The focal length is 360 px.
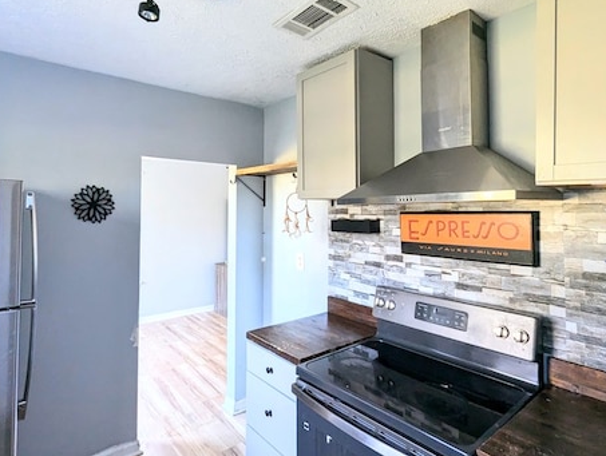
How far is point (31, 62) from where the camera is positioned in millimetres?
1957

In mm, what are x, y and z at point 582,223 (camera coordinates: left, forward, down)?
(-1076, 1449, -22)

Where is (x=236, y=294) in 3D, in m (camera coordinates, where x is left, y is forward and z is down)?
(0.55, 2.98, 0.54)

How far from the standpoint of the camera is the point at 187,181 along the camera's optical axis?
5458mm

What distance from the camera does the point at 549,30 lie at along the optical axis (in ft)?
3.87

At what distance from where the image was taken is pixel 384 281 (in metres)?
2.14

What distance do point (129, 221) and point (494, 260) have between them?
214cm

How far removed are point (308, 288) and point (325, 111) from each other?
1.27 meters

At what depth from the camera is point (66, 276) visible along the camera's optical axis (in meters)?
2.15

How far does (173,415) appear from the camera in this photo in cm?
299

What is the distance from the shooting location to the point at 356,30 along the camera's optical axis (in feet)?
5.62

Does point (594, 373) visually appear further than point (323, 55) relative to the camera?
No

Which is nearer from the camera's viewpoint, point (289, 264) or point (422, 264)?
point (422, 264)

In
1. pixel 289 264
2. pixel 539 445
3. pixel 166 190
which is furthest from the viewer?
pixel 166 190

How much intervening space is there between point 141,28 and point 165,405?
2878 mm

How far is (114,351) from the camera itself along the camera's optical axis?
2377mm

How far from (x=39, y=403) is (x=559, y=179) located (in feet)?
9.18

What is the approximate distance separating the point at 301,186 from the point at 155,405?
7.55 feet

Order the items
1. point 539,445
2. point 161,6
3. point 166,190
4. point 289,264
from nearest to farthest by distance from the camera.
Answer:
1. point 539,445
2. point 161,6
3. point 289,264
4. point 166,190

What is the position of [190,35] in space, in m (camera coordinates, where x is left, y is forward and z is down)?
(0.56, 1.70, -0.96)

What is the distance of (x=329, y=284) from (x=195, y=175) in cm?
377

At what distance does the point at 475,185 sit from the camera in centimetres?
136

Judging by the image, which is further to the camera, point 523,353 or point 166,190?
point 166,190
